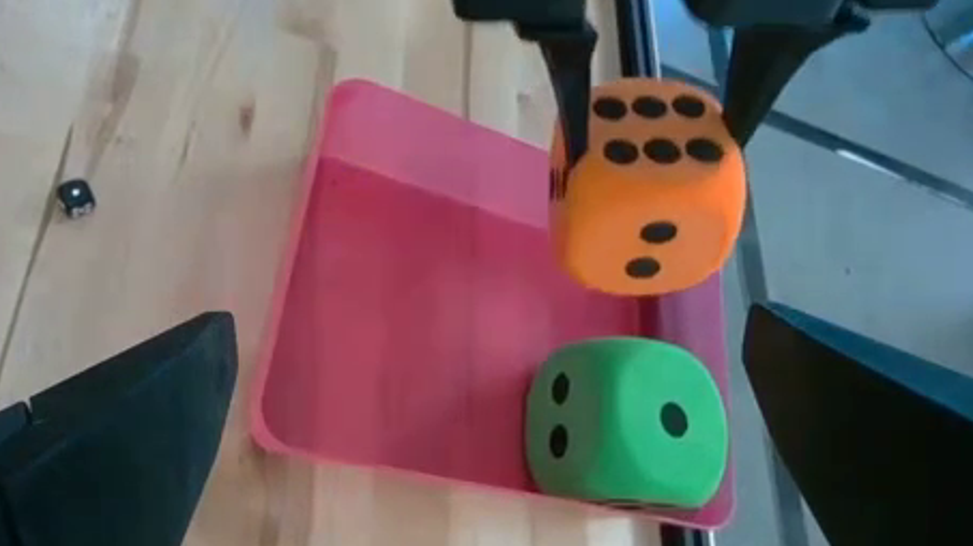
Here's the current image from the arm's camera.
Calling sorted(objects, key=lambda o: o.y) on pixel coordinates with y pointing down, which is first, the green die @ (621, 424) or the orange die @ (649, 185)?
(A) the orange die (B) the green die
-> A
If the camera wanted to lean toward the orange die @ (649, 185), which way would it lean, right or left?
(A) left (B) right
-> B
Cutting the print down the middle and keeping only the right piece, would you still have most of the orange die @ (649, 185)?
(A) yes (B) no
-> A
